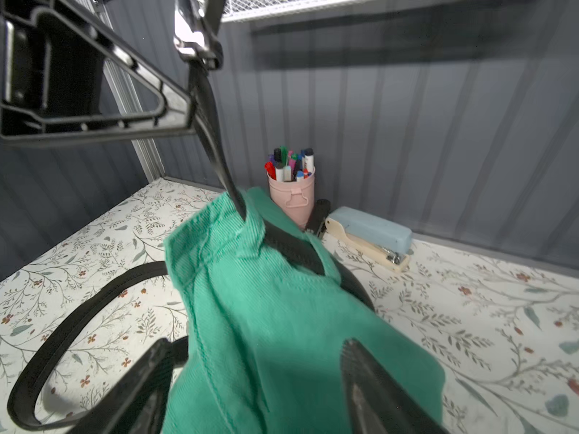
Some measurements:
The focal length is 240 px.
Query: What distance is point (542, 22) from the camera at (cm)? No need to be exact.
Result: 32
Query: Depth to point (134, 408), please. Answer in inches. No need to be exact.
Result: 2
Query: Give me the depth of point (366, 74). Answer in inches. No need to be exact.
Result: 16
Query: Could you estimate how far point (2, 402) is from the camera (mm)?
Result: 285
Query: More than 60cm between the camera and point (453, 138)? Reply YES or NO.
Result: NO
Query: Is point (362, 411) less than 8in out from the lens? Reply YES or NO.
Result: YES
